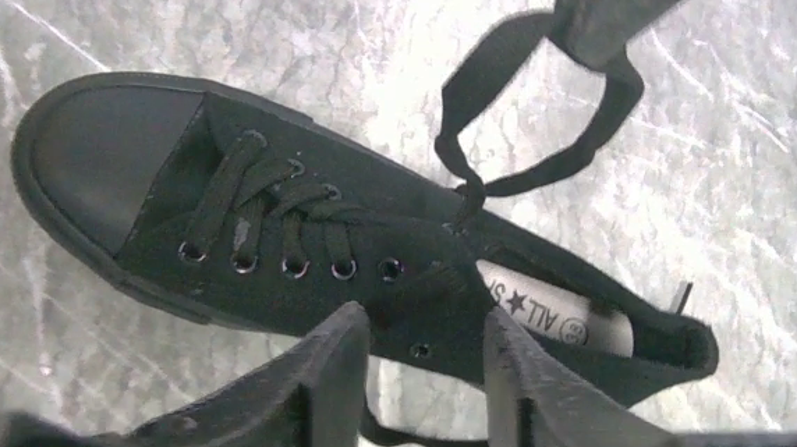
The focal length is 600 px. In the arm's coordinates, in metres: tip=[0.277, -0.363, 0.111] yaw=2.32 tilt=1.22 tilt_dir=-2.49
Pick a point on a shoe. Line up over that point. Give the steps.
Shoe: at (244, 220)
Spot straight below the gripper: (381, 355)
Offset right in the image ~ -0.050 m
Offset up in the image ~ 0.039 m
Image right, in the arm's axes = (cos(yaw), sin(yaw)) = (cos(2.32), sin(2.32)) = (-0.681, 0.732)
Image up, in the arm's axes = (-sin(yaw), cos(yaw)) = (-0.732, -0.681)
Move = offset right * image right + offset up * image up = -0.050 * (-0.681, 0.732) + 0.039 * (-0.732, -0.681) = (0.006, -0.063) m
New position = tip + move = (0.277, -0.363) + (0.006, -0.063) = (0.283, -0.426) m
Length of the move = sqrt(0.006**2 + (-0.063)**2) = 0.063 m
Lined up before the move (within 0.02 m)? 0.063 >= 0.02, so no
